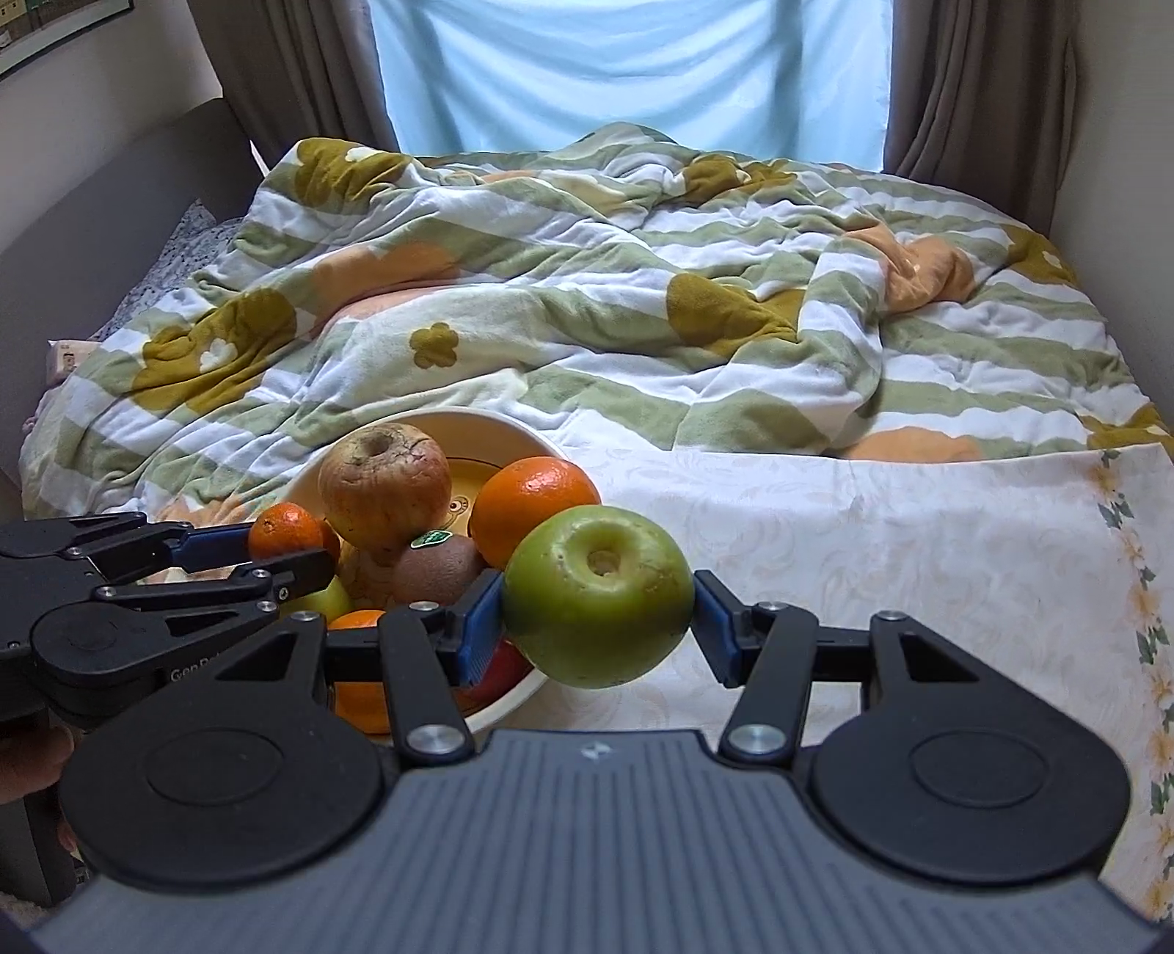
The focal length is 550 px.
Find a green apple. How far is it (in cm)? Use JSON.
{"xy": [596, 594], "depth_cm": 11.3}
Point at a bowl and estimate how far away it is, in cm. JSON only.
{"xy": [478, 442], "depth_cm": 31.1}
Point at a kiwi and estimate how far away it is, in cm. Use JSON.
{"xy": [434, 571], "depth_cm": 23.0}
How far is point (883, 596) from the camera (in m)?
0.24
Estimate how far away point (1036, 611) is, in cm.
21.6
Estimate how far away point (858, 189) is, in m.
0.89
